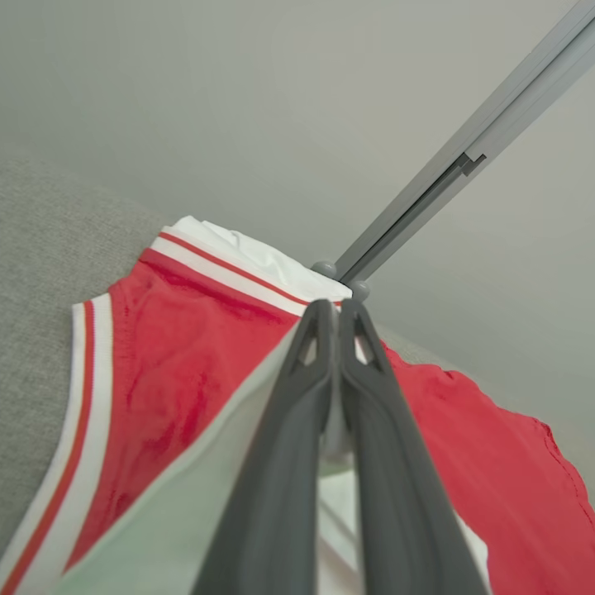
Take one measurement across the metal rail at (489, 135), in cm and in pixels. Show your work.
True size ≈ 6.4 cm
Opposite edges: (470, 116), (503, 149)
Size in the image = sqrt((503 - 470)^2 + (149 - 116)^2) = 47 px
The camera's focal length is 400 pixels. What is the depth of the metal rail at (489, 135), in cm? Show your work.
Distance from the camera = focal length * true size / size in the image = 400 * 6.4 / 47 = 54.5 cm
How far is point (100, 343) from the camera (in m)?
0.177
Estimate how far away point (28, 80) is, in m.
0.453
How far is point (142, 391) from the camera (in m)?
0.173
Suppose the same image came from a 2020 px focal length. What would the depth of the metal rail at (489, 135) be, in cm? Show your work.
Distance from the camera = focal length * true size / size in the image = 2020 * 6.4 / 47 = 275.1 cm
